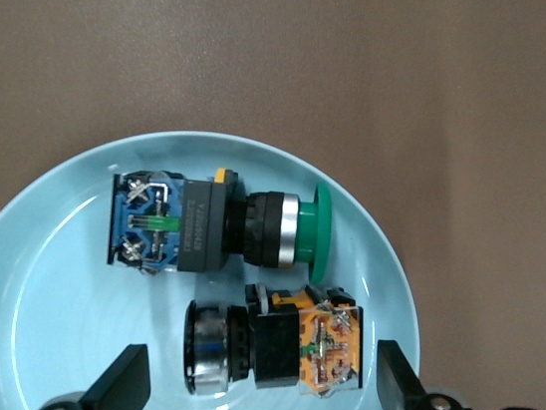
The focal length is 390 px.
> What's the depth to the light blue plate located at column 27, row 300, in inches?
Approx. 6 inches.
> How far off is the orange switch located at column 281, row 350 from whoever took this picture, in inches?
Approx. 6 inches.
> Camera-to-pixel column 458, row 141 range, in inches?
Approx. 7 inches.
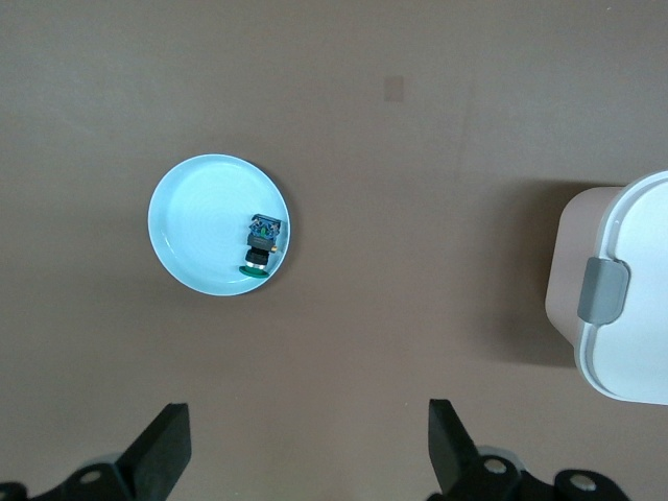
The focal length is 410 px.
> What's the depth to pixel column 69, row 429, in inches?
Approx. 24 inches.
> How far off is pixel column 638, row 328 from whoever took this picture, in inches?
Approx. 16 inches.
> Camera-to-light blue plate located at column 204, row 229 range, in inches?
Approx. 21 inches.
